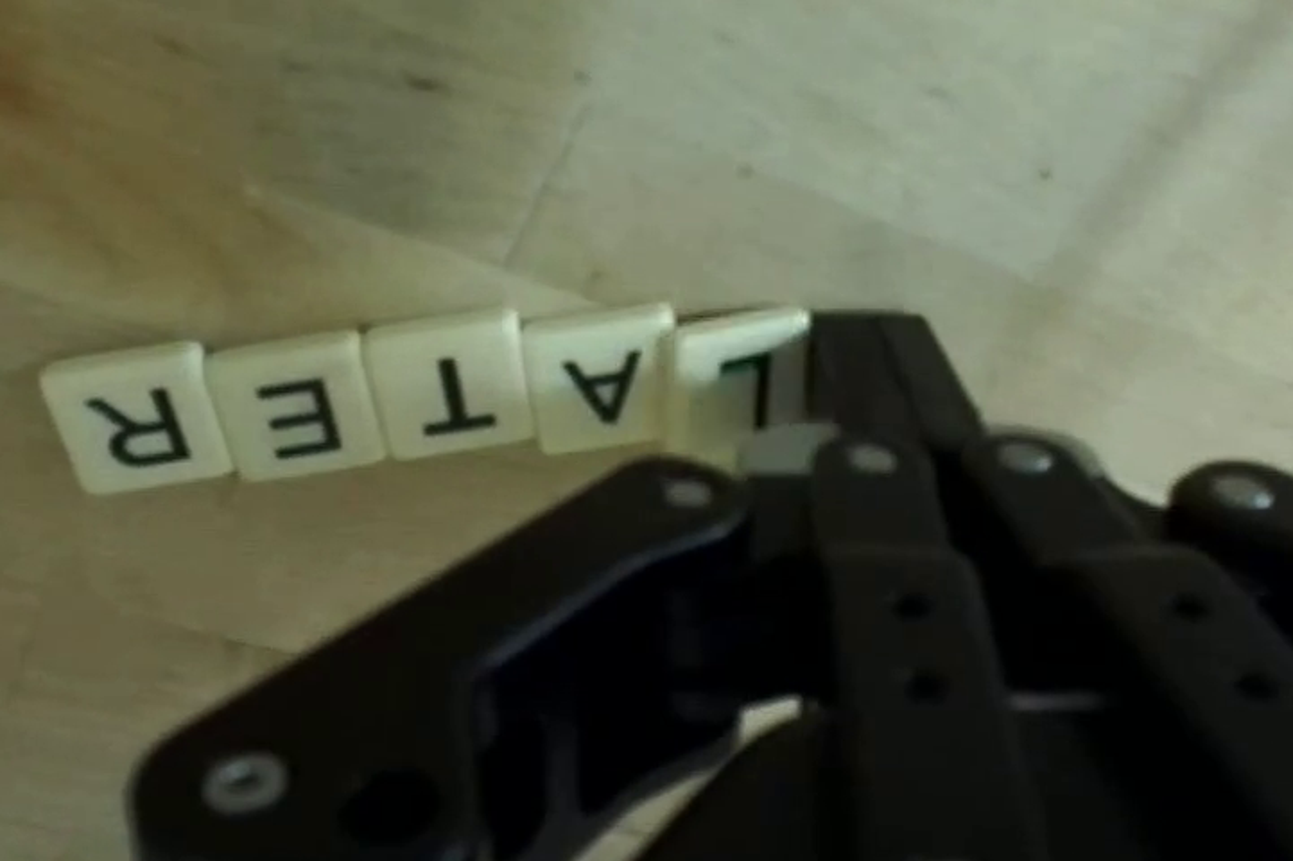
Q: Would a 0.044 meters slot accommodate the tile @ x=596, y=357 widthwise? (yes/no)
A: Yes.
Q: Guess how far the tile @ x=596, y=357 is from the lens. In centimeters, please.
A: 16
